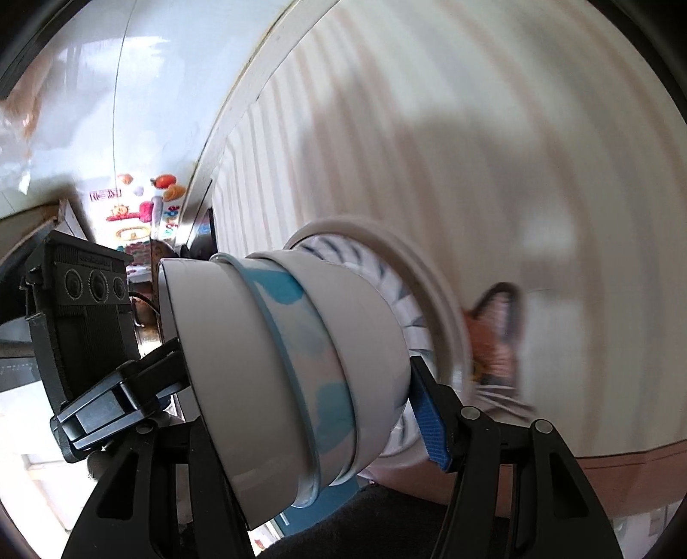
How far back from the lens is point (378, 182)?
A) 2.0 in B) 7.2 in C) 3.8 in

B

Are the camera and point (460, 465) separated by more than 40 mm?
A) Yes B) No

A

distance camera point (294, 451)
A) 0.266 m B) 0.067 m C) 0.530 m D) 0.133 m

B

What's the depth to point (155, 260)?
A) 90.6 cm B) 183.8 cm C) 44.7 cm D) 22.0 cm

C

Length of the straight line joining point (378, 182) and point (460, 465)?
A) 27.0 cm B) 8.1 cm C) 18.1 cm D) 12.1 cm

C

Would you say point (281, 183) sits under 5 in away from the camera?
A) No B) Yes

A

